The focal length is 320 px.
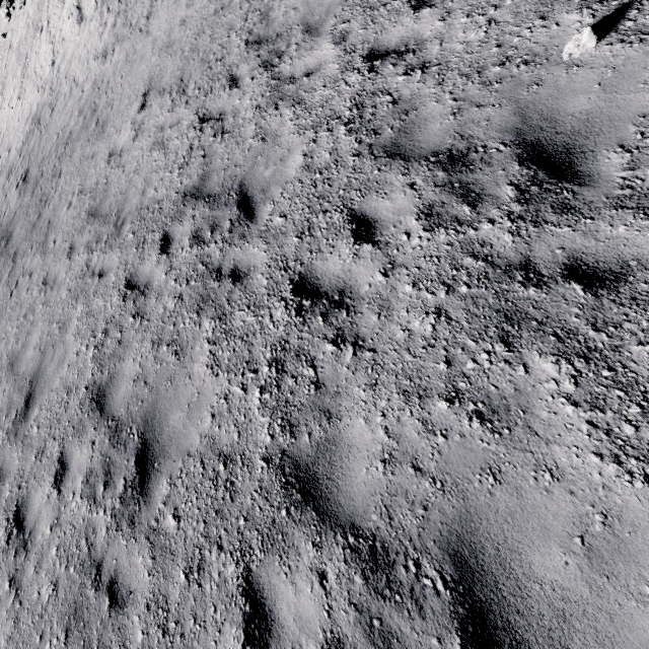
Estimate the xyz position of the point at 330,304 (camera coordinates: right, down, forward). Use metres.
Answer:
(0.07, -0.23, 3.82)

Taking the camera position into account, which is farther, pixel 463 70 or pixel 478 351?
pixel 463 70

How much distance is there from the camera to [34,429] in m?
5.90

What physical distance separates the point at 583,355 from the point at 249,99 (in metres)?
7.27

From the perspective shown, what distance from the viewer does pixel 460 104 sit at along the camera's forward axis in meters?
4.01

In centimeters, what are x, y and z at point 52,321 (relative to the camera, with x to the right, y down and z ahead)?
(-612, -6, 729)

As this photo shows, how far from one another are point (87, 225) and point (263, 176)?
5896 millimetres

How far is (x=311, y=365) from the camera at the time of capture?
143 inches

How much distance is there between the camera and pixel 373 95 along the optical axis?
4871 millimetres

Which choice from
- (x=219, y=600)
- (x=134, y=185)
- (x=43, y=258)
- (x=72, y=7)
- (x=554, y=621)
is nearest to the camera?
(x=554, y=621)

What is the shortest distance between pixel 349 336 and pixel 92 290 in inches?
247

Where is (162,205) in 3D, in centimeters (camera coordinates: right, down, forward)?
(-340, -251, 682)

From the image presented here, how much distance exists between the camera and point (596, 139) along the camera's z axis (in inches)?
120

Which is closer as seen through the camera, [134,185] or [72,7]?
[134,185]

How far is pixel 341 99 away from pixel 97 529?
23.3 feet

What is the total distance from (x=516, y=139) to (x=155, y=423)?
558cm

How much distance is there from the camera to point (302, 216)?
4629 millimetres

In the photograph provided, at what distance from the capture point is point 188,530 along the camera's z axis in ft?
11.7

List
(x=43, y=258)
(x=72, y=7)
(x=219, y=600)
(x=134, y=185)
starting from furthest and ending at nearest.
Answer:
(x=72, y=7) → (x=43, y=258) → (x=134, y=185) → (x=219, y=600)

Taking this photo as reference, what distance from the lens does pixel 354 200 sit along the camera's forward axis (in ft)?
14.0

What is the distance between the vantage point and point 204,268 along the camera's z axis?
17.4ft

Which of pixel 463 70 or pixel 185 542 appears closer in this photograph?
pixel 185 542

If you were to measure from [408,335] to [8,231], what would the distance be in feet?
51.2
